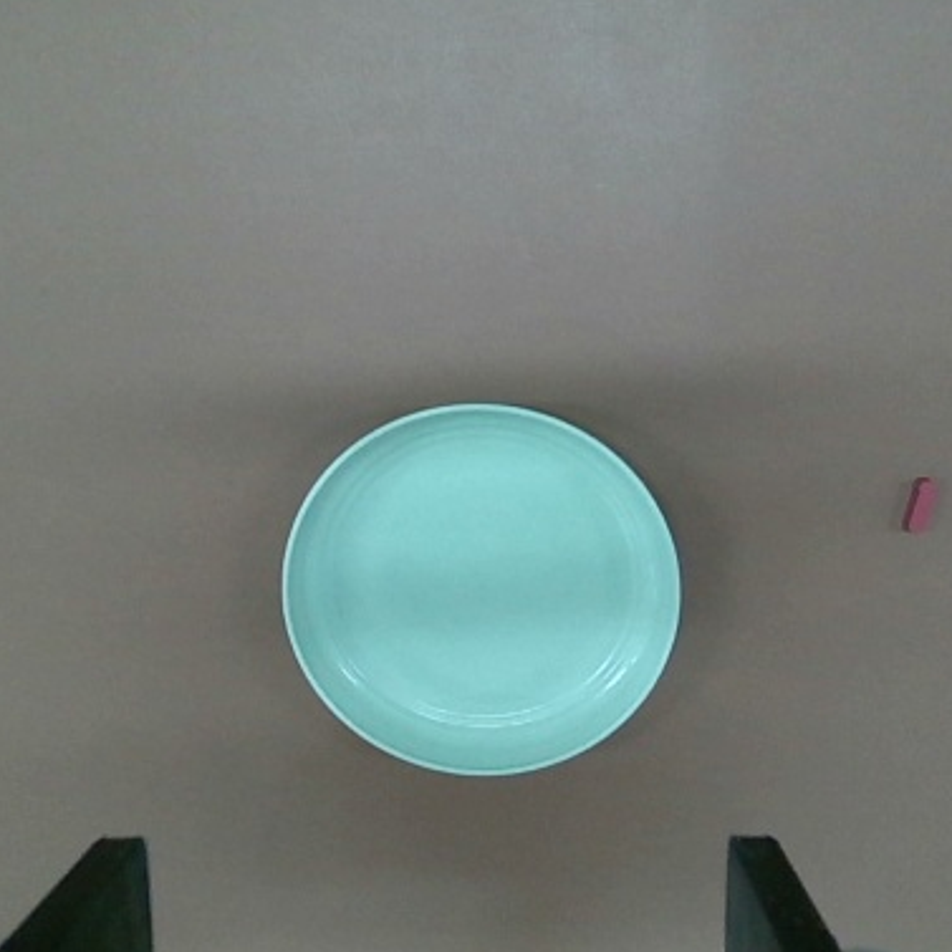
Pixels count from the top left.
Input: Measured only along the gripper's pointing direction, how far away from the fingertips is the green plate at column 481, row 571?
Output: The green plate at column 481, row 571: 33.9 cm.
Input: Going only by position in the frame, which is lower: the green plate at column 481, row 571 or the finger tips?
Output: The finger tips are lower in the frame.
